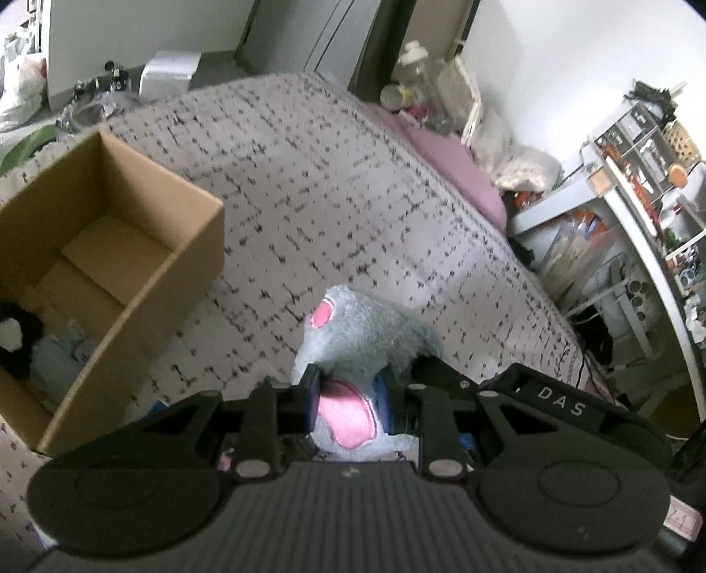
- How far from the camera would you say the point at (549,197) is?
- 19.8 inches
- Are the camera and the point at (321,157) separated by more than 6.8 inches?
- yep
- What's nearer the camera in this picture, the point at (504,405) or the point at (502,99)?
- the point at (504,405)
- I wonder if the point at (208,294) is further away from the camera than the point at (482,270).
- nope
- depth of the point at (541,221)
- 22.2 inches
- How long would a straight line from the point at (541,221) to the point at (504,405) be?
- 24.2 inches
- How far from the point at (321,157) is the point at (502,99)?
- 26.7 inches
